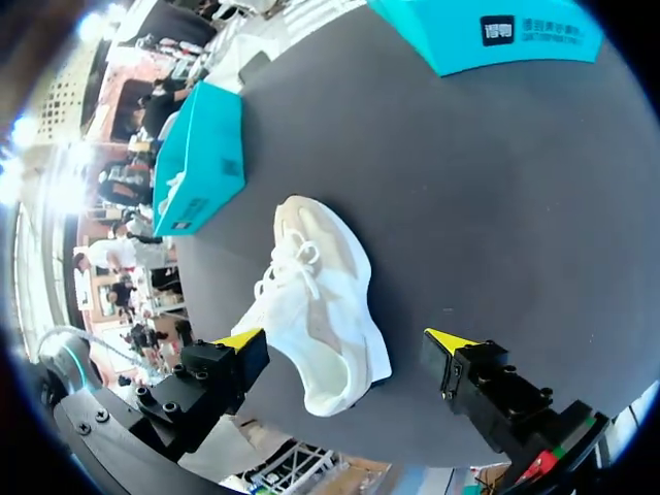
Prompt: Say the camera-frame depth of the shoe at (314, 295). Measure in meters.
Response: 0.213 m

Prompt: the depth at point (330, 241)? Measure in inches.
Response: 9.8 in

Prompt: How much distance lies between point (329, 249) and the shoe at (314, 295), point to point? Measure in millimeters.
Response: 59 mm

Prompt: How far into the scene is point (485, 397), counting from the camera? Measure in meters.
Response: 0.046 m

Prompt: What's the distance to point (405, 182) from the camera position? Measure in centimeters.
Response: 25.0 cm

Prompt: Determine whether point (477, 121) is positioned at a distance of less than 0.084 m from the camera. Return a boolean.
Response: false

